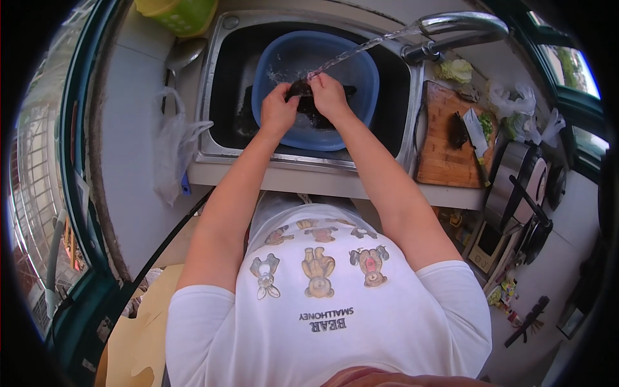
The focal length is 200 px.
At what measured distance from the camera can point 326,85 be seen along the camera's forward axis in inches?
13.03

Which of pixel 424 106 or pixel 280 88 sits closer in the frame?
pixel 280 88

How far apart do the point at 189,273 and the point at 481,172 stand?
0.79 meters

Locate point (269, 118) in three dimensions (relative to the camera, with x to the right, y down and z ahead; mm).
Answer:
(-75, -142, 326)

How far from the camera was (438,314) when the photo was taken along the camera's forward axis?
0.501ft

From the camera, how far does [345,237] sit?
0.26 metres

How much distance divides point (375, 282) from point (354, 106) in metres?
0.50

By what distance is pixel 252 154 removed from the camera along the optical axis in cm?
31.7

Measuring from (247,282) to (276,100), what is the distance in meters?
0.30

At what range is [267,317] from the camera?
175mm

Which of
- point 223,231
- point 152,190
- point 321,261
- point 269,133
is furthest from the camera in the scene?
point 152,190

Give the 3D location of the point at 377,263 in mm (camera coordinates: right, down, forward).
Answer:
(82, 82, 228)

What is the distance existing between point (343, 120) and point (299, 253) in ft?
0.78

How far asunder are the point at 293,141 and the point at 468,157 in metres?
0.54

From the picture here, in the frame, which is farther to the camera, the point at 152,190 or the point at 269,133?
the point at 152,190

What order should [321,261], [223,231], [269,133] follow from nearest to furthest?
[321,261] < [223,231] < [269,133]

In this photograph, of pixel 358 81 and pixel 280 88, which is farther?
pixel 358 81

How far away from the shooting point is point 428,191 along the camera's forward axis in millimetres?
512

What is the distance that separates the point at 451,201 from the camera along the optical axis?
0.53 metres

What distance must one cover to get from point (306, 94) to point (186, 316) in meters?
0.41

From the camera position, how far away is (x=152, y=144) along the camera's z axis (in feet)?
1.11

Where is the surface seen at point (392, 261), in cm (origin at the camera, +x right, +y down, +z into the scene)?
(10.2, 7.9, 22.6)

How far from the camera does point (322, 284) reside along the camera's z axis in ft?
0.70
